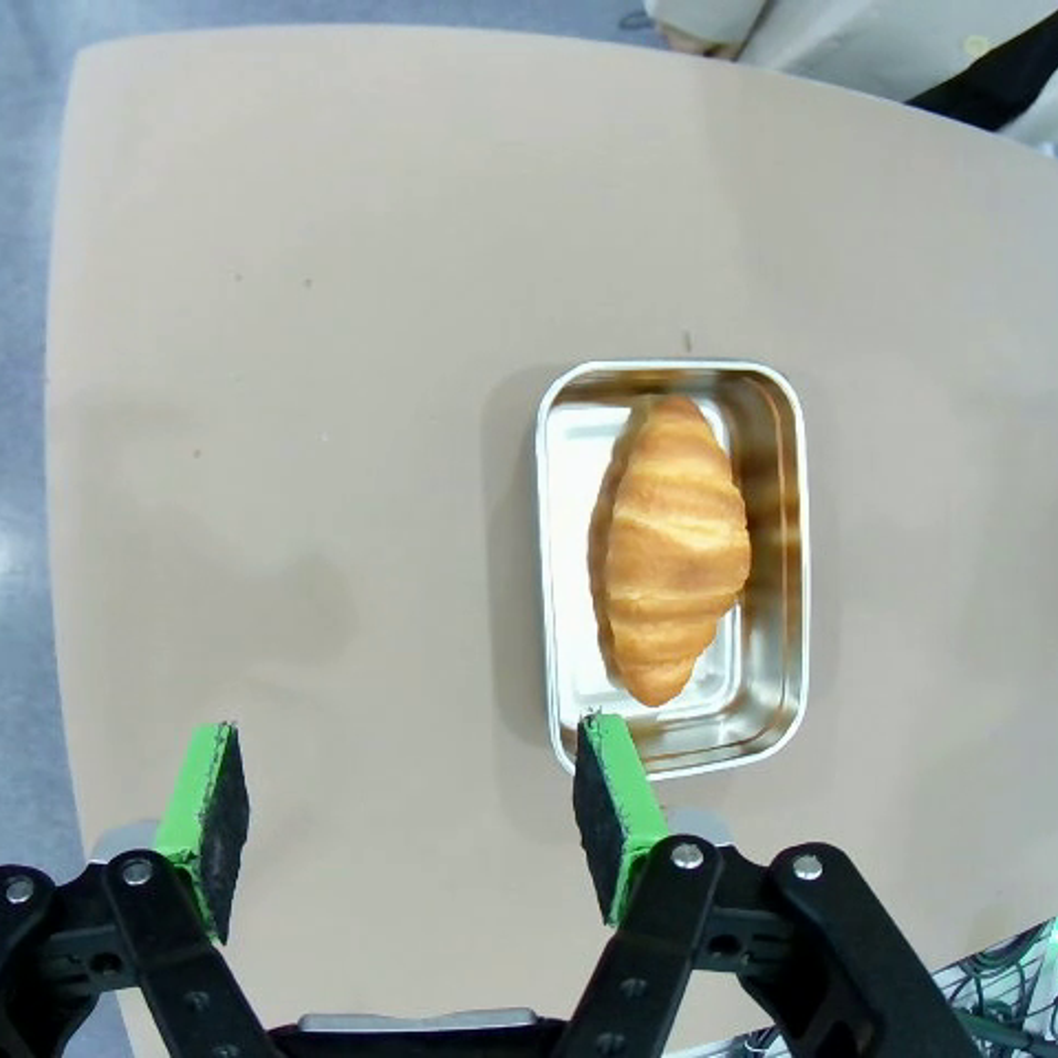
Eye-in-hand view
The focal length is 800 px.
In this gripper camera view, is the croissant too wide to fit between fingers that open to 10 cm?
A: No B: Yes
A

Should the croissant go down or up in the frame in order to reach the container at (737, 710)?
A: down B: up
A

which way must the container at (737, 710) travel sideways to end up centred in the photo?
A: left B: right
A

